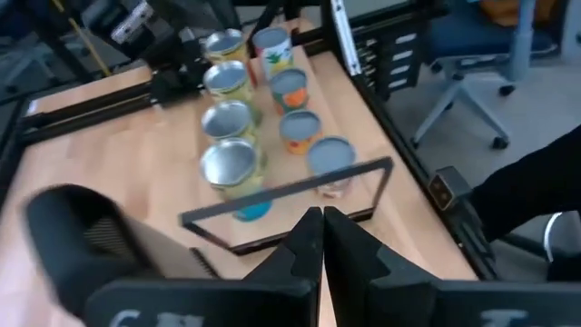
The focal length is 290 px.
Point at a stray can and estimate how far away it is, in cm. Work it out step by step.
Position in the image: (287, 83)
Edges: (285, 69), (294, 109)
Span in pixels = √((294 − 285)² + (109 − 69)²) = 41 px
Physical span ≈ 6.8 cm
Depth = focal length × physical span ÷ span in pixels = 290 × 6.8 ÷ 41 = 48.1 cm
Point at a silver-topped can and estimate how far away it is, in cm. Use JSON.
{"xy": [231, 171], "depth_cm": 33.6}
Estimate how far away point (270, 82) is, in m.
0.474
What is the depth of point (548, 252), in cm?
97.7
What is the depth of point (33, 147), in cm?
63.7
